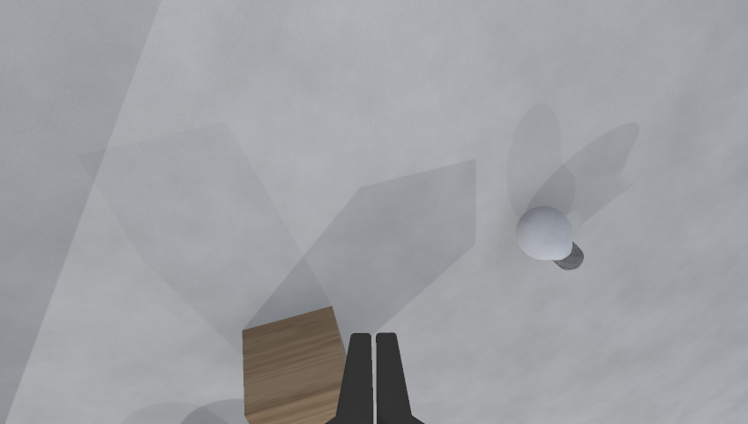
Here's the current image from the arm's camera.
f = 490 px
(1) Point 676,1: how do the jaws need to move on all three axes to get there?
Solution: Estimate: 14.3 cm right, 6.9 cm up and 16.4 cm forward.
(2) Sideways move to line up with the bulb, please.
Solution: About 9.7 cm right, I think.
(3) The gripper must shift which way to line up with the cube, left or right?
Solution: That's left.
